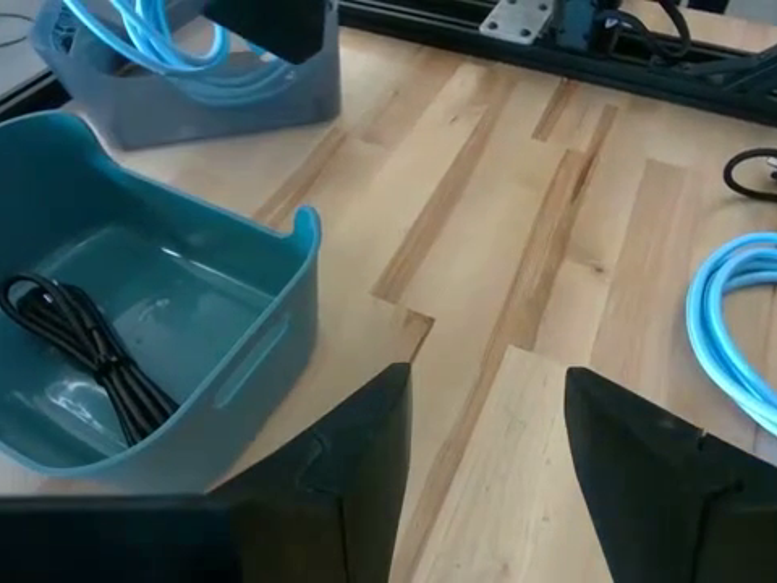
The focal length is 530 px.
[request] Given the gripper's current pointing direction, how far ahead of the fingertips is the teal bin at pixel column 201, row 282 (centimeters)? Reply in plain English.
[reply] Counting only the direction the gripper points, the teal bin at pixel column 201, row 282 is ahead of the jaw tips by 19.7cm.
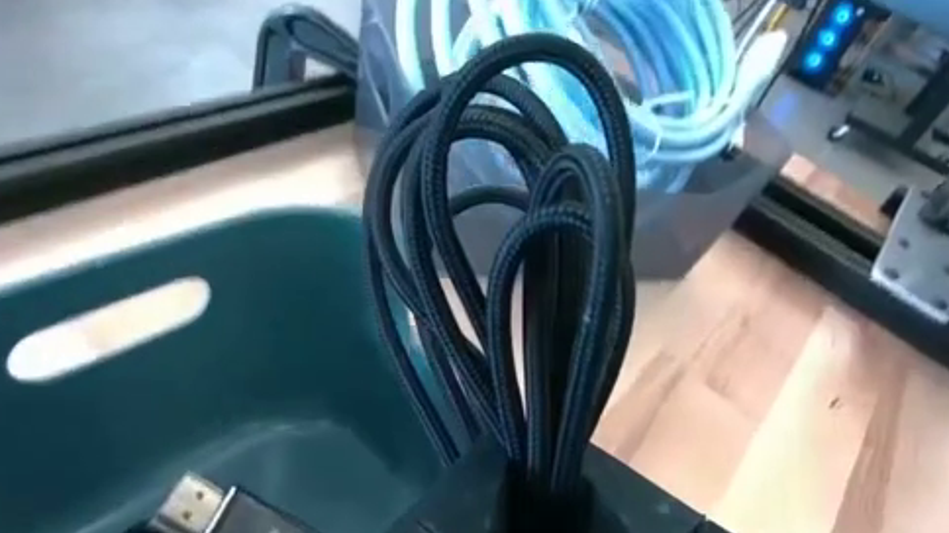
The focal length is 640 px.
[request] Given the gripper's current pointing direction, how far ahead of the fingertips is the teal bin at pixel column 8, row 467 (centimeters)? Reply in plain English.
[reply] Counting only the direction the gripper points, the teal bin at pixel column 8, row 467 is ahead of the jaw tips by 2.8cm.
